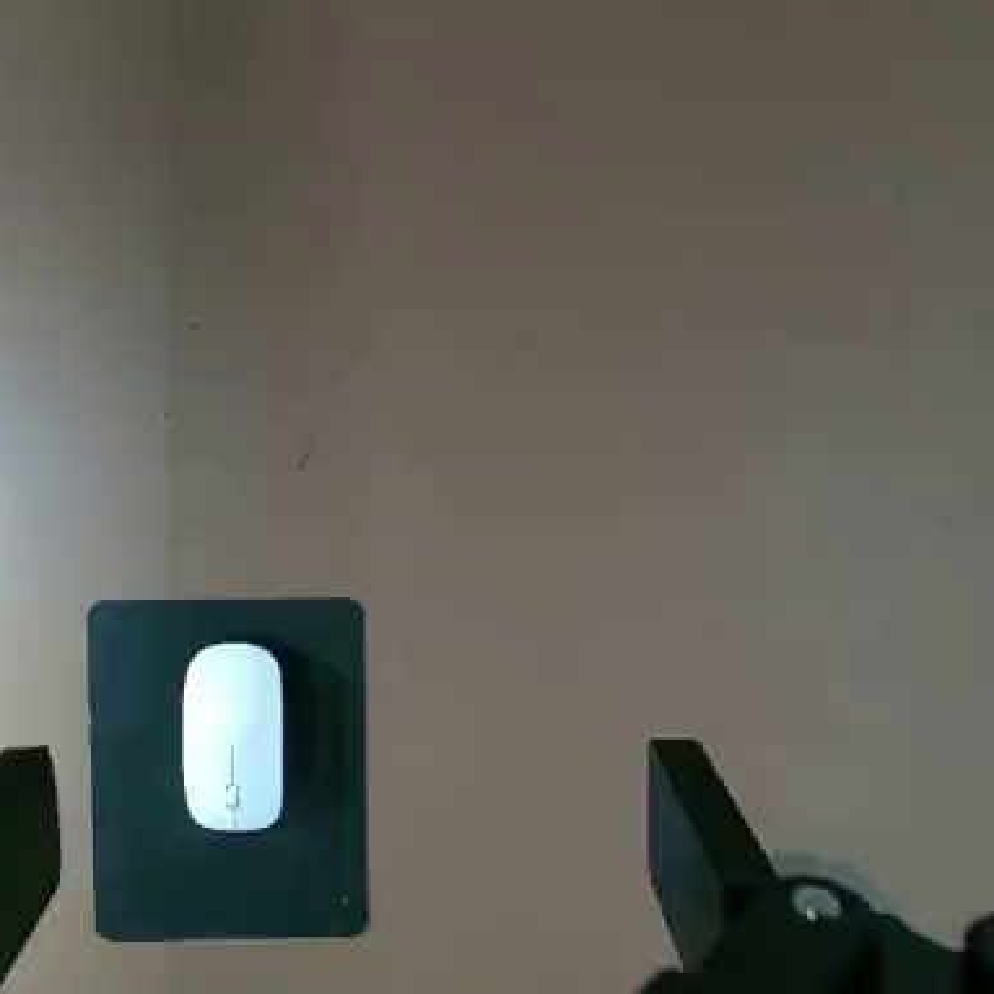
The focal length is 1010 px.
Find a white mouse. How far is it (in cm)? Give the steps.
Location: (232, 689)
Edge pixels: (233, 644), (233, 831)
Span in pixels = 831 - 644 = 187 px
Real span ≈ 10.8 cm
Distance = focal length * real span / span in pixels = 1010 * 10.8 / 187 = 58.3 cm
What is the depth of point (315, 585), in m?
0.59
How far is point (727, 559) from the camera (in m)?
0.59
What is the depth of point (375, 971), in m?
0.60
